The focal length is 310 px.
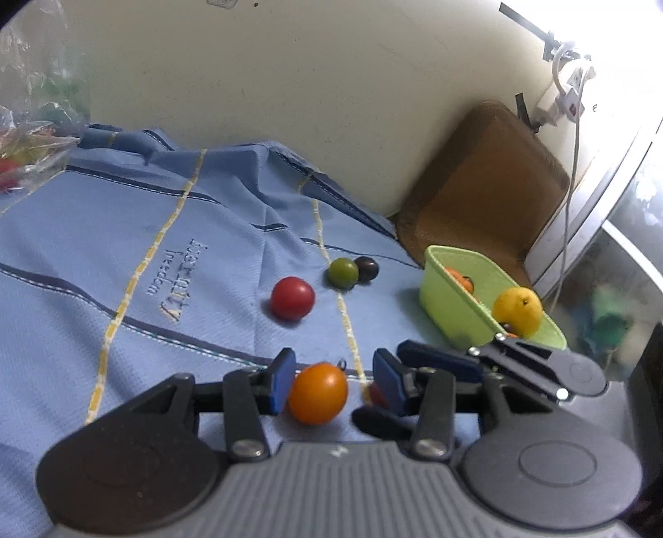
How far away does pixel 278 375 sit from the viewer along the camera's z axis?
0.108 metres

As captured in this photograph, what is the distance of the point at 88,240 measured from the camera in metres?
0.162

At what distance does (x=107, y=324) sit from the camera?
0.129 m

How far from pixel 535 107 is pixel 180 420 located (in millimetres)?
577

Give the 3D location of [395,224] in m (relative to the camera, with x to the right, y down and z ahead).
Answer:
(0.083, -0.088, 0.452)

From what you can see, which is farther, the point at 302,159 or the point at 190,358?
the point at 302,159

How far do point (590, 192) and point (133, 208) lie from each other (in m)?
0.792

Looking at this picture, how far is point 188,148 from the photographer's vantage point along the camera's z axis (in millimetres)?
313

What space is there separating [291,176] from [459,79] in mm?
268

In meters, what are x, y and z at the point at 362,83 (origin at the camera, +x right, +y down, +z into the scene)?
(0.028, -0.242, 0.315)

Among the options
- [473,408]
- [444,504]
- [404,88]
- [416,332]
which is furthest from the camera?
[404,88]

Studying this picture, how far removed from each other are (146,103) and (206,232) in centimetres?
20.2

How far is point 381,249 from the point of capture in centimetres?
36.1

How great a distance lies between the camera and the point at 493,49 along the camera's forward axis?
0.980 ft

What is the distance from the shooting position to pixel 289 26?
24.6 centimetres

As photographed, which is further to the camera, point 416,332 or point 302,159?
point 302,159

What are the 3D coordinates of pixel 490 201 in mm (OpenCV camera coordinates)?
(254, -138, 462)

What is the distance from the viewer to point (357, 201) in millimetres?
419

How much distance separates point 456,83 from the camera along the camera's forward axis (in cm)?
33.2

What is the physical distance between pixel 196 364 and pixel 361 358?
0.359 feet

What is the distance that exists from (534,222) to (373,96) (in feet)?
1.412

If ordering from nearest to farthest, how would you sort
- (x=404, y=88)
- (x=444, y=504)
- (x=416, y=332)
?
(x=444, y=504), (x=416, y=332), (x=404, y=88)
